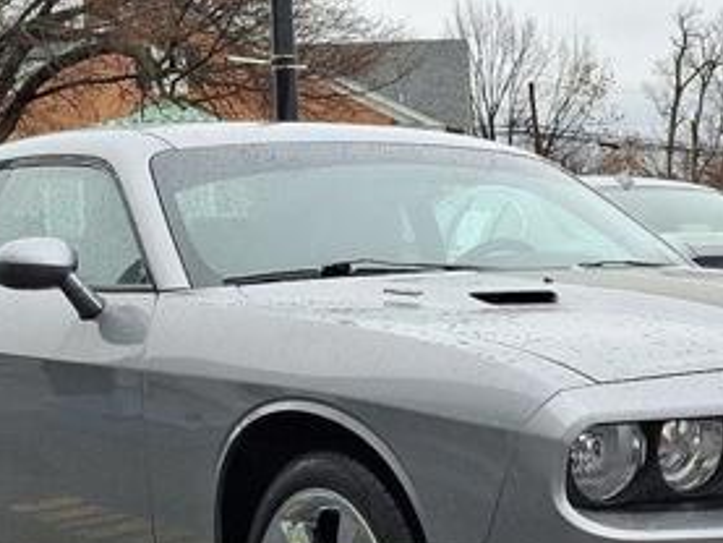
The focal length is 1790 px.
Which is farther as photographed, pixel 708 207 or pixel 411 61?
pixel 411 61

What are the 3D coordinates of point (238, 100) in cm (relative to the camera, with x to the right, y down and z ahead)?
(-239, -333, 3572)

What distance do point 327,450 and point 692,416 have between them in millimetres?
855

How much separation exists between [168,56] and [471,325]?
99.9 feet

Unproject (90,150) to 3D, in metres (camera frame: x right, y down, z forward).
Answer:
(-0.72, -0.32, 4.86)

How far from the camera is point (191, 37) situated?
1307 inches

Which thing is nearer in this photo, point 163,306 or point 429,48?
point 163,306

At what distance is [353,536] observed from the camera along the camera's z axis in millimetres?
3520

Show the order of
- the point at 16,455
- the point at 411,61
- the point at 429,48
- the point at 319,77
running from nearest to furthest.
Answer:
the point at 16,455 < the point at 319,77 < the point at 411,61 < the point at 429,48

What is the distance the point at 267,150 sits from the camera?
472 centimetres

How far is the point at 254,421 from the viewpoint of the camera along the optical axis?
3751mm

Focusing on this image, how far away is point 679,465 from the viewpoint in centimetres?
314

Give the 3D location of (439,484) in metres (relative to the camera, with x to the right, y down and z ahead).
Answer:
(0.14, 0.39, 3.26)

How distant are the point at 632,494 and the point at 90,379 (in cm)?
162

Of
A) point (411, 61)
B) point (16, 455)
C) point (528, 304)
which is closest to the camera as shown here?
point (528, 304)

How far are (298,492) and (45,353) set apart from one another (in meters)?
1.09

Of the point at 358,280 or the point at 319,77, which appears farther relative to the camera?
the point at 319,77

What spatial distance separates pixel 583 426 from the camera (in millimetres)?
3037

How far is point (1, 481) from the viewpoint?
4687 millimetres

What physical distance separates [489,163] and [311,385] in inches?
63.8

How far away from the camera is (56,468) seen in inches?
174

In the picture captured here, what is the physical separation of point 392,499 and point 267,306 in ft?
2.24

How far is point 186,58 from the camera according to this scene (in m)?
33.7
